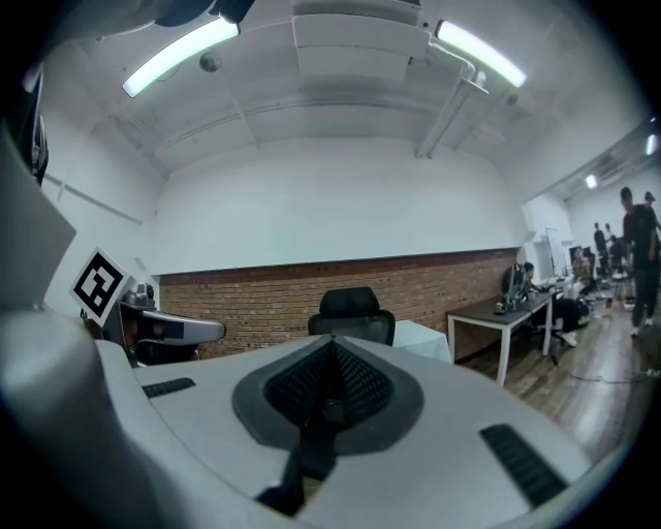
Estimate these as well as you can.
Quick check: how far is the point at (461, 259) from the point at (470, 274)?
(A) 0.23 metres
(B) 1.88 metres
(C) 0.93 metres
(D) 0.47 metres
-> A
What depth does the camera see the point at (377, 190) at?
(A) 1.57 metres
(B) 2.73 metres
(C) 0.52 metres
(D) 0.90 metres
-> A
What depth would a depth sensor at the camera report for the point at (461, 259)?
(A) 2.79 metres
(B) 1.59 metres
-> B
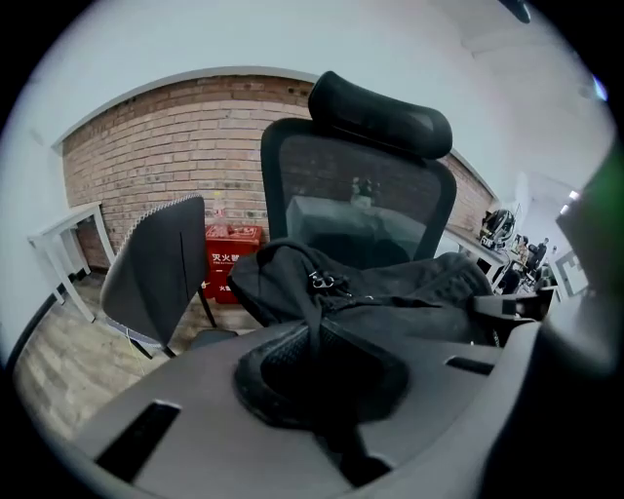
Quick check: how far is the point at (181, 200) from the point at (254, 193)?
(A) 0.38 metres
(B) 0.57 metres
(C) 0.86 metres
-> B
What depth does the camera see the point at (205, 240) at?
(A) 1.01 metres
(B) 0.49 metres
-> B
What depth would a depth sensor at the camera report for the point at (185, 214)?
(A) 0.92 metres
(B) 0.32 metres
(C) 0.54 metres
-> B
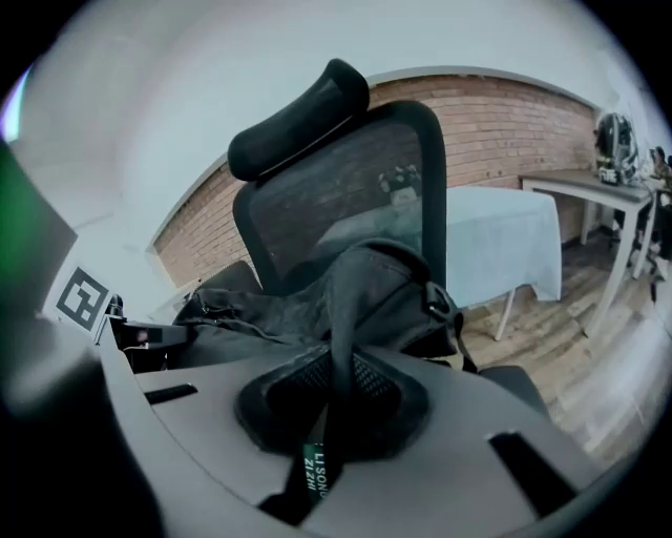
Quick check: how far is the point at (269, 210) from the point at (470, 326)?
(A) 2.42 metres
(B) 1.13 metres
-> B
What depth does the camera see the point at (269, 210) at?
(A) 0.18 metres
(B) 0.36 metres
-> B
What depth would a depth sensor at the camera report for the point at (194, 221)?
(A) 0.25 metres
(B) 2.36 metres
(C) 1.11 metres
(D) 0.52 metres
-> C
